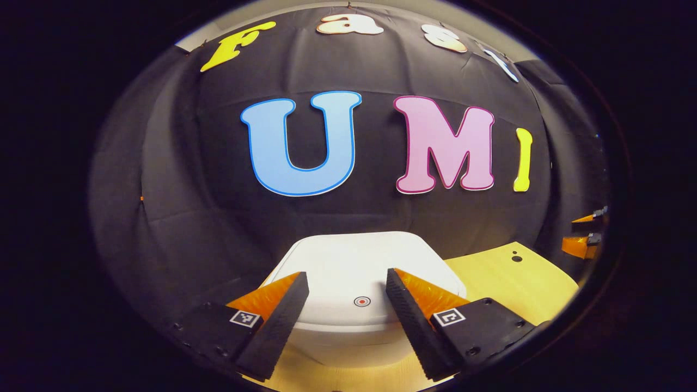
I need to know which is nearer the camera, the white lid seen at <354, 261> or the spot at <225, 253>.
The white lid seen at <354, 261> is nearer the lens.
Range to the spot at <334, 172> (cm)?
It's about 45 cm away.
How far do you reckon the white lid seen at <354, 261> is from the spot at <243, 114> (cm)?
Around 51 cm.
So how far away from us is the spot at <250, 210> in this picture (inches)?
Somewhere near 19 in.
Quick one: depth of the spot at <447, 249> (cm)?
Looks like 56 cm.
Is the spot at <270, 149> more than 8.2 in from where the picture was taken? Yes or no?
yes
